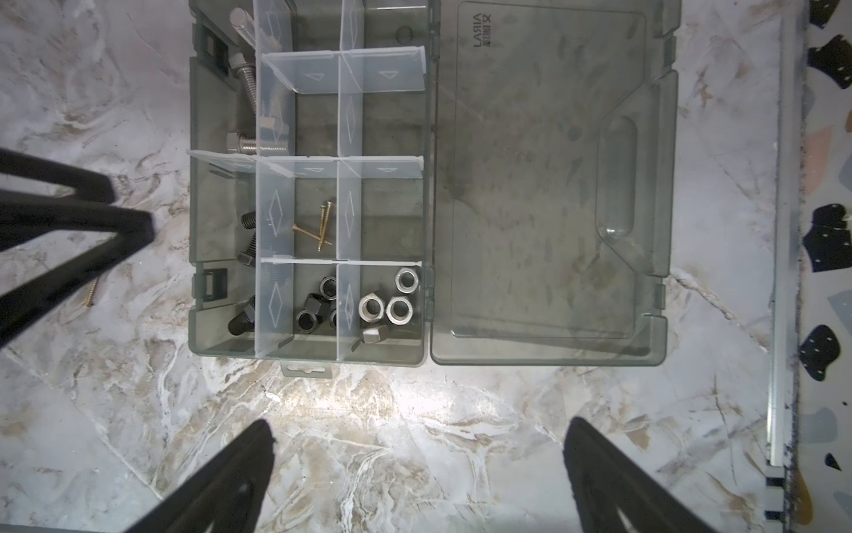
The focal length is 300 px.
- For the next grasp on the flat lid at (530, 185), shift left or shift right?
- Right
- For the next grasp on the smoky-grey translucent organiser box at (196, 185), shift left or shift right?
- Left
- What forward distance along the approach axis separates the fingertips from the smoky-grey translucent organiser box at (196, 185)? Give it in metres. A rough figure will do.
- 0.19 m
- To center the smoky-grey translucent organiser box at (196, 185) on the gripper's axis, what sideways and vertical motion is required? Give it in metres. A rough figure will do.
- Left by 0.18 m and up by 0.03 m
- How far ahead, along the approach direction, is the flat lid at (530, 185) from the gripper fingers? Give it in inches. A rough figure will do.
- 8 in
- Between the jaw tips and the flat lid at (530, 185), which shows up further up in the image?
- The flat lid at (530, 185)
